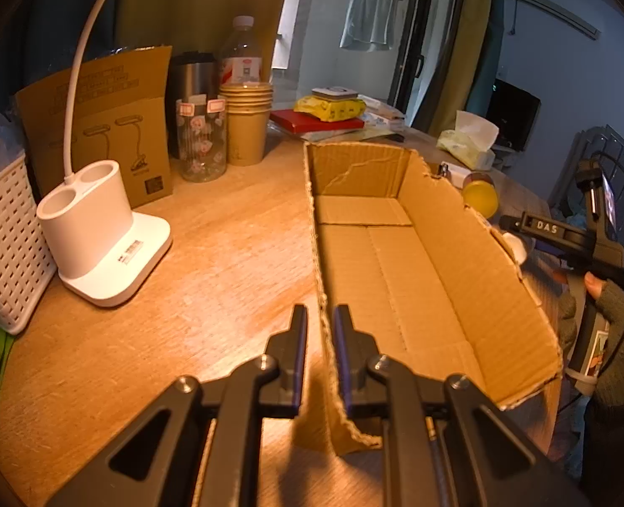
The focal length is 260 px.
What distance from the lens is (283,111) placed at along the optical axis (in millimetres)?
454

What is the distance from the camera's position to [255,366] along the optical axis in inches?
3.02

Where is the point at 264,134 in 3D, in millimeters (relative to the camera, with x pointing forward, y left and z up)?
(331, 67, 167)

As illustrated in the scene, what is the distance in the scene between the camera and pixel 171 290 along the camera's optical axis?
0.173 m

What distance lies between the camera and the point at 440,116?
3.232ft

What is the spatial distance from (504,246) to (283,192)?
24.0cm

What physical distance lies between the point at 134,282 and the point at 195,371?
0.084 m

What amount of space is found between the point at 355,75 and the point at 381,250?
2.436 metres

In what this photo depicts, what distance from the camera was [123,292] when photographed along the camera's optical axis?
0.493ft

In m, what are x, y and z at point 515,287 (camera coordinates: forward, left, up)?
(0.123, -0.126, -0.022)

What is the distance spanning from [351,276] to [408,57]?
1.175m

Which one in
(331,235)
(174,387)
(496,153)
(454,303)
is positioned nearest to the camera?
(174,387)

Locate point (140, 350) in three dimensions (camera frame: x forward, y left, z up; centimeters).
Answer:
(13.2, 11.2, -6.4)

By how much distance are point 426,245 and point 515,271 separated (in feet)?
0.365

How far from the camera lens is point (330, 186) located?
0.931 feet

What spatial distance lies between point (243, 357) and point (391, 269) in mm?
139

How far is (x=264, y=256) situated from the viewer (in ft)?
0.704

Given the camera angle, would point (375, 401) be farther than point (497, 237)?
No

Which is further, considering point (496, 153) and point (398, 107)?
point (496, 153)

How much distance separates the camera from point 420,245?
0.238 metres

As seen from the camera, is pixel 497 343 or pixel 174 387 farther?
pixel 497 343

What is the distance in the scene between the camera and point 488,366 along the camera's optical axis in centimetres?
13.5

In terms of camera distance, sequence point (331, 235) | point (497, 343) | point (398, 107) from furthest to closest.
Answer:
point (398, 107), point (331, 235), point (497, 343)
